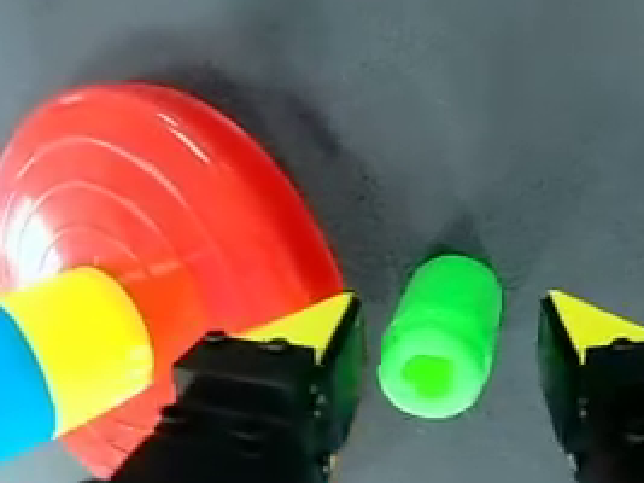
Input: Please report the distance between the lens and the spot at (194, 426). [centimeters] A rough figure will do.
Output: Roughly 8 centimetres from the viewpoint.
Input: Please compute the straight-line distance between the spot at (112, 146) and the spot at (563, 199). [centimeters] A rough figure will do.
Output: About 13 centimetres.
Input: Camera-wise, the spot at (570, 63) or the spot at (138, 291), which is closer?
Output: The spot at (570, 63) is closest.
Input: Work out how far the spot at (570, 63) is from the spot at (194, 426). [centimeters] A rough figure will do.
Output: The distance is about 13 centimetres.
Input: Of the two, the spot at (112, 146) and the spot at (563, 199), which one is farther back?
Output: The spot at (112, 146), by depth.
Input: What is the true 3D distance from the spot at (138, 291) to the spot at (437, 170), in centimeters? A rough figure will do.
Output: About 10 centimetres apart.
